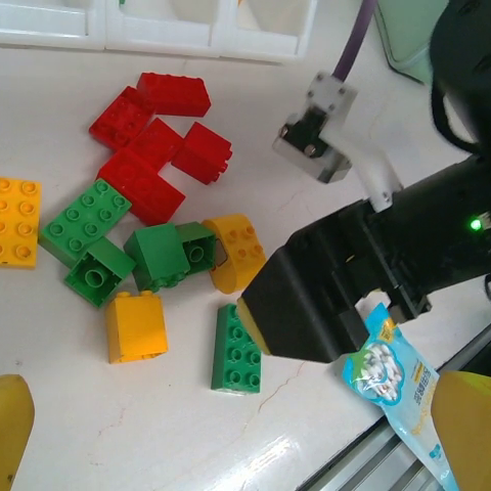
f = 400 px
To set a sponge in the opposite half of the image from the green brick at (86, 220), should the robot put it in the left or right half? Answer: Right
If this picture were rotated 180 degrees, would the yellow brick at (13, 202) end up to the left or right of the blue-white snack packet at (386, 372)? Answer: Right
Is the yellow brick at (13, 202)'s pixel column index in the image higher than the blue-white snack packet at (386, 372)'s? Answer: No
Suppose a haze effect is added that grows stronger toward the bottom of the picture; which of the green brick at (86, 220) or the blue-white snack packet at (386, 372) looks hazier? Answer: The blue-white snack packet
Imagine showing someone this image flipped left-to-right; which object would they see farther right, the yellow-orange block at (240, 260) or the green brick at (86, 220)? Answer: The green brick
